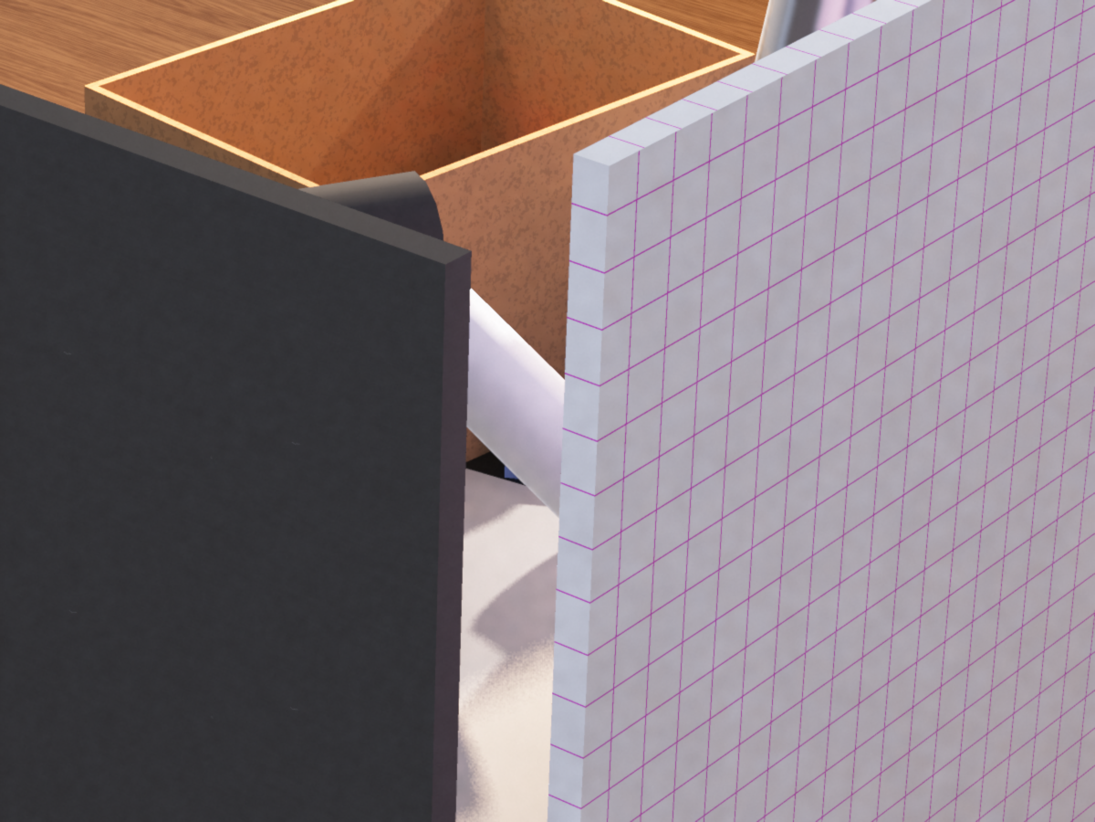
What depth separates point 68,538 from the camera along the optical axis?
2.211m

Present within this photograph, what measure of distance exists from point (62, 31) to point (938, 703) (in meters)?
3.303

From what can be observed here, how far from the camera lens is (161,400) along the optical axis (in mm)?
2130

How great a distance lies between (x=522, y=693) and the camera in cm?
255.0

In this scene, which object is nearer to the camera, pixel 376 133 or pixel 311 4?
pixel 376 133

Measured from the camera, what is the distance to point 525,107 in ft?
10.045

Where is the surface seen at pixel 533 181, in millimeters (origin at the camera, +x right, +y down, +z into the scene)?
(-9, -151, 2763)

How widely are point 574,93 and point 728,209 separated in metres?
1.042

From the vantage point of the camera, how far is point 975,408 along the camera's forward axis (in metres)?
2.263

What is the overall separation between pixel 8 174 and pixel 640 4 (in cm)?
352.2

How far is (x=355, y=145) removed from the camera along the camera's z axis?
3008 mm

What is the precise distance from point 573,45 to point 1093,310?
74.9 cm

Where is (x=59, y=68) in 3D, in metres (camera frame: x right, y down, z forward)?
(-0.620, -0.436, 5.352)

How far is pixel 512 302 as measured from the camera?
279.1cm

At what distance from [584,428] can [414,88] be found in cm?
110.7

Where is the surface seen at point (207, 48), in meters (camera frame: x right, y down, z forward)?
(-0.231, -0.246, 2.866)

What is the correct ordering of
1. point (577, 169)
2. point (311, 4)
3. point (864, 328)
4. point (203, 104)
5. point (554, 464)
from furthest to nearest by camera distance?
point (311, 4)
point (203, 104)
point (554, 464)
point (864, 328)
point (577, 169)

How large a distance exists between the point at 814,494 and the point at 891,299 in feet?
0.351

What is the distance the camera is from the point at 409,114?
3.038 metres

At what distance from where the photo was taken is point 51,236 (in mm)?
2137

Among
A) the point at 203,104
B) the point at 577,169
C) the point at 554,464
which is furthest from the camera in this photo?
the point at 203,104

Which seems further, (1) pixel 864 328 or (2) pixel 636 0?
(2) pixel 636 0

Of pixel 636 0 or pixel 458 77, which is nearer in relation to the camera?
pixel 458 77
